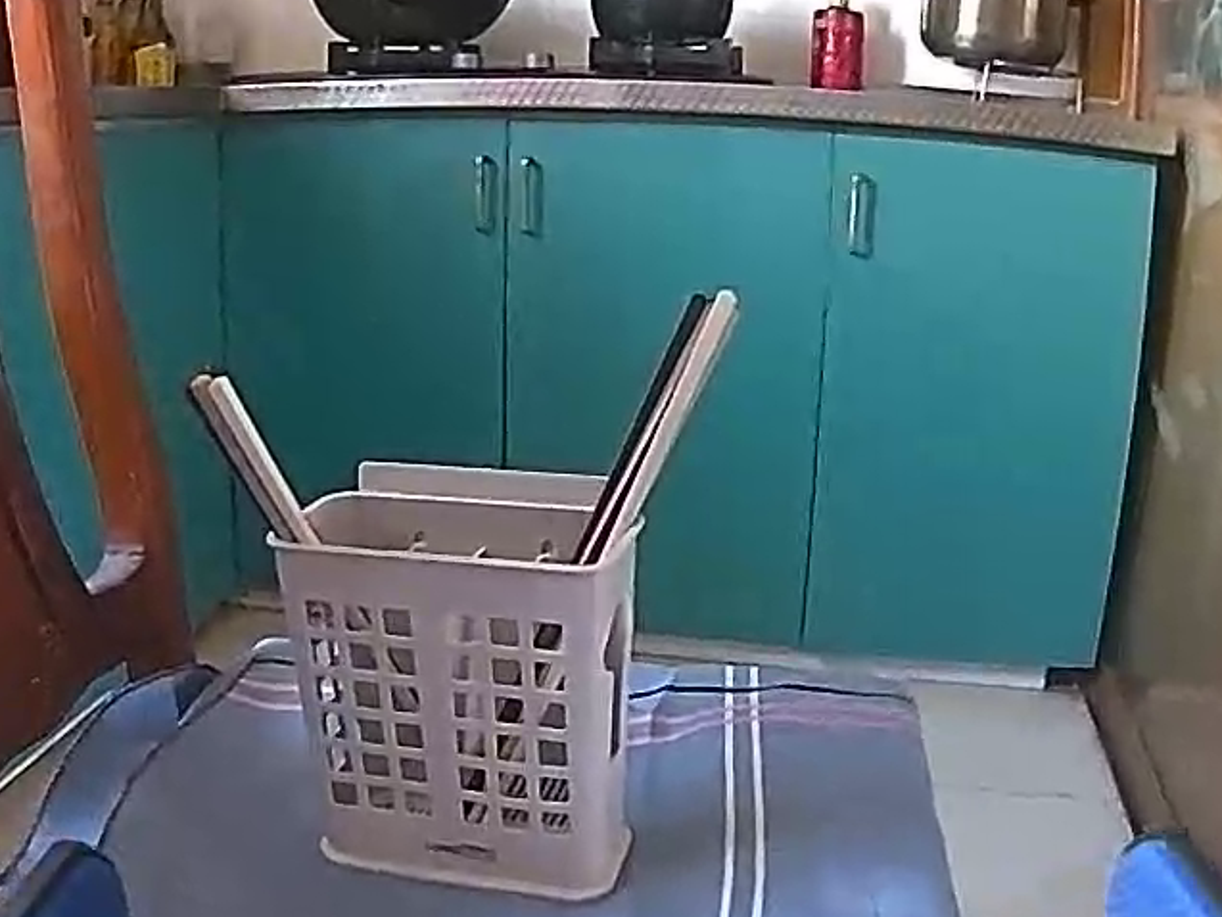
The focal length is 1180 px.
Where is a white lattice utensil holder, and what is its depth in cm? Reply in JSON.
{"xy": [457, 662], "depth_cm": 46.5}
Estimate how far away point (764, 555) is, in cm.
159.5
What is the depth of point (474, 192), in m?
1.50
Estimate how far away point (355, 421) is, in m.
1.62
